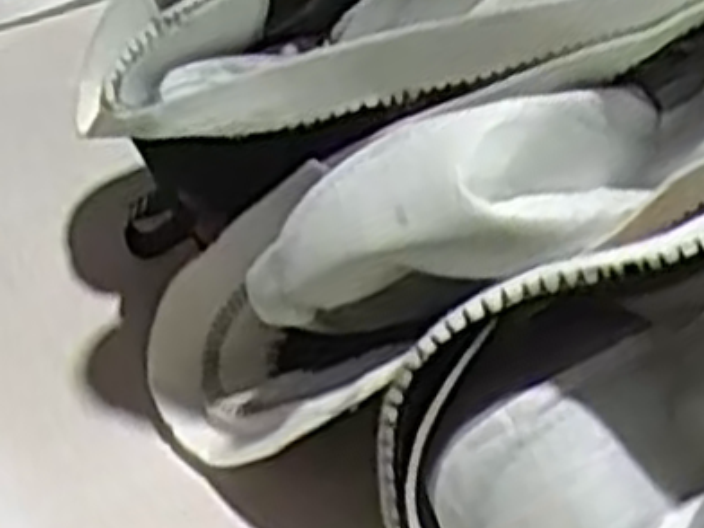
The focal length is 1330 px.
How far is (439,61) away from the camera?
44.1 centimetres

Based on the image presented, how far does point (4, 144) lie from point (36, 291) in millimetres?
109

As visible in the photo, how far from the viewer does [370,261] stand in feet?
1.40

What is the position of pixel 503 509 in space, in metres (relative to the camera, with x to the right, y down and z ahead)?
(0.041, 0.067, 0.364)

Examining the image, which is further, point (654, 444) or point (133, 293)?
point (133, 293)

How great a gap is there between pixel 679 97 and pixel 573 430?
0.523 ft

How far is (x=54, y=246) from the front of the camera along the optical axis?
0.58 m

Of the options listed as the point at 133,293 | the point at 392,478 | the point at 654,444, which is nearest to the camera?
the point at 392,478

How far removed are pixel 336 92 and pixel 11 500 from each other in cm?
18.7

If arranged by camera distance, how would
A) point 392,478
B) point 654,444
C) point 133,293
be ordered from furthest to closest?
point 133,293, point 654,444, point 392,478

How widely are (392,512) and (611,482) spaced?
2.38 inches

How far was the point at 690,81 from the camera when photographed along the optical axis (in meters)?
0.47

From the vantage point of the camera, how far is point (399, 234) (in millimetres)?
420

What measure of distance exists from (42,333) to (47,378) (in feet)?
0.09

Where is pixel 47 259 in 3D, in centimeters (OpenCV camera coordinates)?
(-13.4, -0.2, 57.9)

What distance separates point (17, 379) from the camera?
20.37 inches

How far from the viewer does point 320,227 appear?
0.44 metres

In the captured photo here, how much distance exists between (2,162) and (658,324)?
0.36m

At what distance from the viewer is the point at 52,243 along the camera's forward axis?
580 mm

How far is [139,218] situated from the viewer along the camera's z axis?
53.9cm

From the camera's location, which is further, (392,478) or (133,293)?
(133,293)

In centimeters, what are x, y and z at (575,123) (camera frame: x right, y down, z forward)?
(7.1, -4.5, 43.0)
